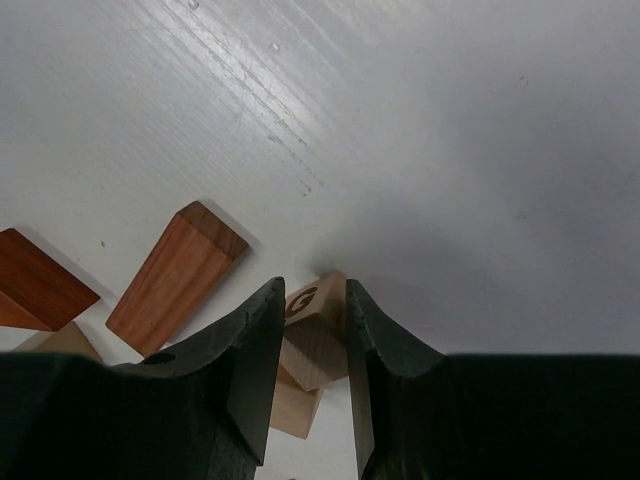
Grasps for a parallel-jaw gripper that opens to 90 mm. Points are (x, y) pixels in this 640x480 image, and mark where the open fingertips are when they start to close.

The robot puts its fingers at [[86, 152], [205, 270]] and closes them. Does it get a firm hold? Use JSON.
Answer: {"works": false, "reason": "finger_hits_object"}

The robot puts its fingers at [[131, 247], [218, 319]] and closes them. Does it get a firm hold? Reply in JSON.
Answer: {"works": true}

